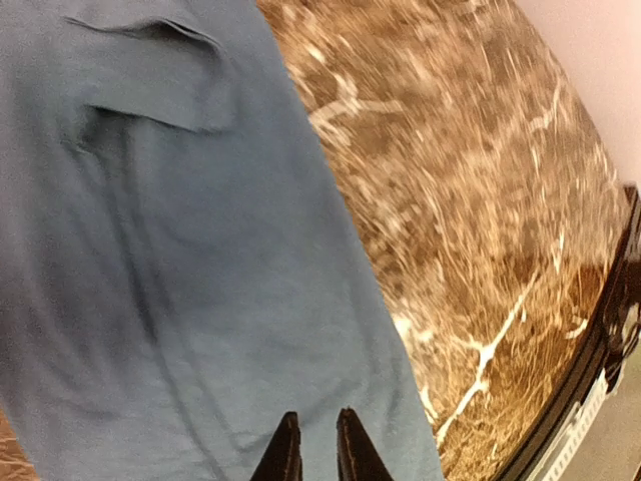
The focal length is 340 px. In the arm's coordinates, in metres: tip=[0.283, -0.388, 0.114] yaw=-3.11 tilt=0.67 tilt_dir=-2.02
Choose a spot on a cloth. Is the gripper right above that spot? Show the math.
Cloth: at (190, 296)
Going straight down, the gripper lands at: (259, 365)
Error right in the picture ≈ -0.038 m
Error up in the picture ≈ 0.039 m
Picture right, in the arm's axes = (cos(yaw), sin(yaw)) = (cos(-3.11), sin(-3.11)) = (-1.000, -0.032)
Picture up, in the arm's axes = (-sin(yaw), cos(yaw)) = (0.032, -1.000)
Move = error right × picture right + error up × picture up = -0.038 × (-1.000, -0.032) + 0.039 × (0.032, -1.000) = (0.039, -0.038) m
Goal = tip + move = (0.283, -0.388) + (0.039, -0.038) = (0.322, -0.426) m
Length of the move = √(0.039² + (-0.038)²) = 0.054 m
Lined up (within 0.02 m)? 0.054 ≥ 0.02, so no
